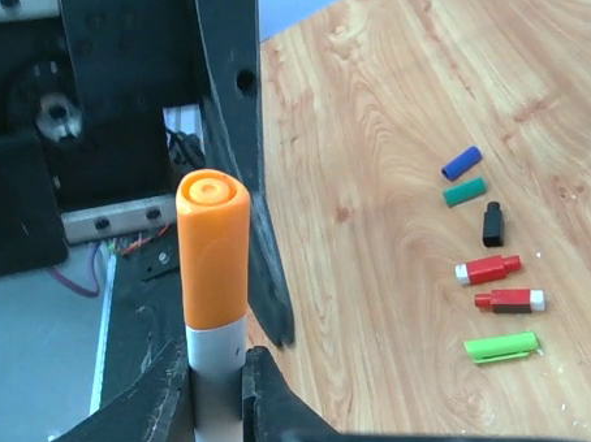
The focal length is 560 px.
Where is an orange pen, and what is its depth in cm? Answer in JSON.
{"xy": [212, 195], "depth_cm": 9.0}
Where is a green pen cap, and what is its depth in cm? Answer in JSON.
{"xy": [507, 347], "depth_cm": 34.0}
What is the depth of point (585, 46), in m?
0.446
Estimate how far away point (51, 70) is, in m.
0.189
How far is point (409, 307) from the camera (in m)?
0.399
